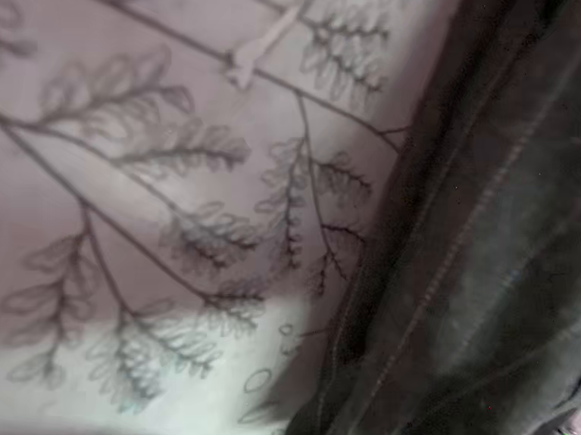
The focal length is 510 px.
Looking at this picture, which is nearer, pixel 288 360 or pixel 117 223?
pixel 117 223

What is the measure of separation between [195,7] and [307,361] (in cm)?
7.6

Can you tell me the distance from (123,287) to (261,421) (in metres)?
0.055

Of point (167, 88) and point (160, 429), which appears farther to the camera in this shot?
point (160, 429)

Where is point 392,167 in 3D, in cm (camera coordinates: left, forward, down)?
(-1.9, 9.0, -0.8)

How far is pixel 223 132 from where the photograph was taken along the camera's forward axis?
0.063m

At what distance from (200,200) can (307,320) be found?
4.2 centimetres

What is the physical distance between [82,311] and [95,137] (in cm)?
2.2

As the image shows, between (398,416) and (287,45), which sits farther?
(398,416)

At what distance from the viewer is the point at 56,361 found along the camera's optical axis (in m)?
0.067

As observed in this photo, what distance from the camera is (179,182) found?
6.3 cm

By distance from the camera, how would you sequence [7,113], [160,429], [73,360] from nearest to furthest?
[7,113] → [73,360] → [160,429]

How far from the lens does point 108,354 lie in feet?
0.238

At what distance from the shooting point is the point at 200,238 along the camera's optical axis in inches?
2.79

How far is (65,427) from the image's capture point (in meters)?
0.075

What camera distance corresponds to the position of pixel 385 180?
9.1 cm

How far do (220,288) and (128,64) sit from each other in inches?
1.46

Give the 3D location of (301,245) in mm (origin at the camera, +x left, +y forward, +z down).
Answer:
(-2, 86, 4)

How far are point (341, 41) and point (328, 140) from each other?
15 mm

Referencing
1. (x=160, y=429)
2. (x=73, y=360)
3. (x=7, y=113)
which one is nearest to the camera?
(x=7, y=113)

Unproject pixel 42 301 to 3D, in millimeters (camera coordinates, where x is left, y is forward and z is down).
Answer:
(28, 61, 9)

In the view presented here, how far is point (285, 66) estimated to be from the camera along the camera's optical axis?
6.3 centimetres

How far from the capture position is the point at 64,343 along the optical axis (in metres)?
0.066
